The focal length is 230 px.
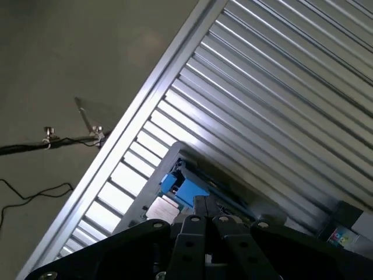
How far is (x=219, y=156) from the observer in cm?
36.2

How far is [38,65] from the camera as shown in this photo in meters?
1.26

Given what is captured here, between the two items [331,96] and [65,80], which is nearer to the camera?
[331,96]

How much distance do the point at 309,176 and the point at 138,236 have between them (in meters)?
0.34

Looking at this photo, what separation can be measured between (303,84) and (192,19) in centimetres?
20.0

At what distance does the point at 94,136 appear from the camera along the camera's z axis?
0.86 meters

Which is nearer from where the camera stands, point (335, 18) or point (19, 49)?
point (335, 18)

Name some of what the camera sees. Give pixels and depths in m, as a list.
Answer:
- disk (183, 190): 0.202 m

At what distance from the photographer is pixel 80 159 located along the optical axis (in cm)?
126.0

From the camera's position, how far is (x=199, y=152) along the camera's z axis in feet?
1.19

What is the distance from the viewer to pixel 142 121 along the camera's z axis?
1.194 feet

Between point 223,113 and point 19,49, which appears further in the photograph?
point 19,49

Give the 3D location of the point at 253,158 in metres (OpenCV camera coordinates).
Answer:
(0.106, 0.025, 0.362)

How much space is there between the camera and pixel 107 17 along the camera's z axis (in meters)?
1.22

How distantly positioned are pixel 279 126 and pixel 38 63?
4.560 feet

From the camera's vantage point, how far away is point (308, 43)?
0.35 metres

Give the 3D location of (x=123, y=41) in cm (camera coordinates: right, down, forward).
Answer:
(-33.8, -54.0, 122.0)

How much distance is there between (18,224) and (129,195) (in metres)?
1.34
